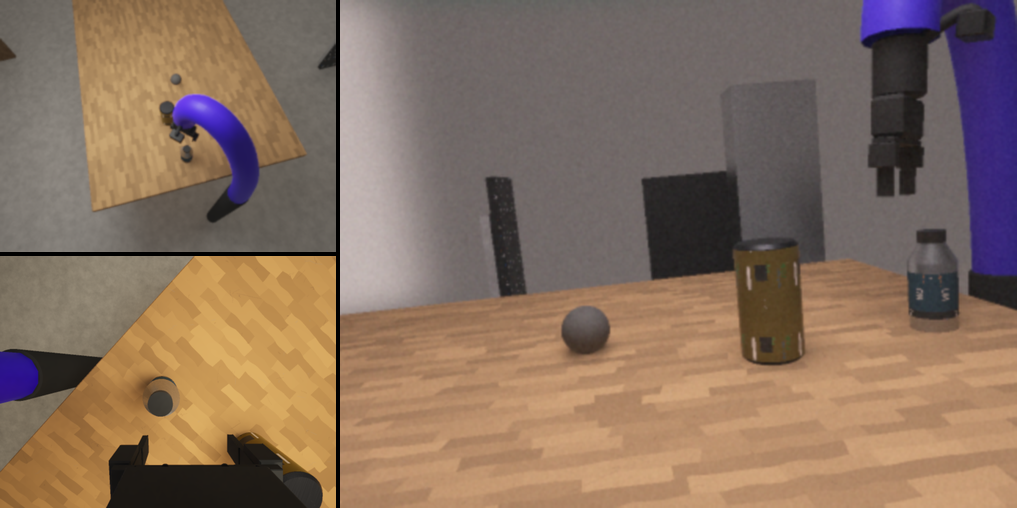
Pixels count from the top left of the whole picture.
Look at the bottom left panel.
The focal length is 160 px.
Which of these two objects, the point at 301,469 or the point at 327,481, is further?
the point at 327,481

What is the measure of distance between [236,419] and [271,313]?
0.658 ft

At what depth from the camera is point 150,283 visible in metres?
1.145

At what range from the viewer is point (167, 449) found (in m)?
0.318

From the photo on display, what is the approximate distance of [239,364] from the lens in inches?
11.84

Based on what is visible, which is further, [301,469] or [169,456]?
[169,456]

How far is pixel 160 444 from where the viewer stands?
0.316m

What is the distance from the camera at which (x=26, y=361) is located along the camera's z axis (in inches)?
10.52

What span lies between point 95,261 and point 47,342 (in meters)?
0.663

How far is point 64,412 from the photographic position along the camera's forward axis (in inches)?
12.12

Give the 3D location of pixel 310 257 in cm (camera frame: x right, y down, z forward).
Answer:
(24.4, -21.3, 28.2)

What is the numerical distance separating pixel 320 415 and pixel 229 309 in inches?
10.38

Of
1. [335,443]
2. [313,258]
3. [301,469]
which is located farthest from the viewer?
[335,443]

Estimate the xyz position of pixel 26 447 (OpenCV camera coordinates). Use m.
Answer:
(-0.269, 0.126, 0.315)

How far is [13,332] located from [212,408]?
1518mm

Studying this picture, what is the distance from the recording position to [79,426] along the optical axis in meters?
0.311

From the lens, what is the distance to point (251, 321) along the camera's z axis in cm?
29.3
